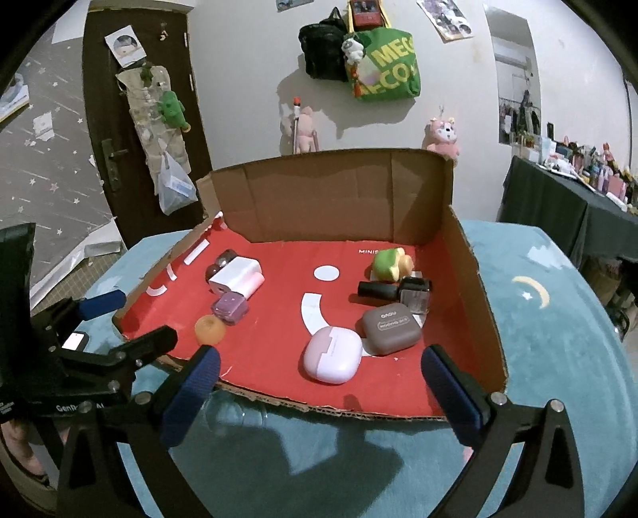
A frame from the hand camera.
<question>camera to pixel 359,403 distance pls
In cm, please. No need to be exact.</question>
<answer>17 cm</answer>
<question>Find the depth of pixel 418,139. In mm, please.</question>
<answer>1045 mm</answer>
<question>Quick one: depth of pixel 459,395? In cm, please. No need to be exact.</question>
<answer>7 cm</answer>
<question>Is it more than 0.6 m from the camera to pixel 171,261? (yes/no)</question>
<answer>No</answer>
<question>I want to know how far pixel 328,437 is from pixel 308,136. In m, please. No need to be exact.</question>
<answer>1.27 m</answer>
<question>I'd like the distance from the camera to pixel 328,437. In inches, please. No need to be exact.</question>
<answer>6 in</answer>
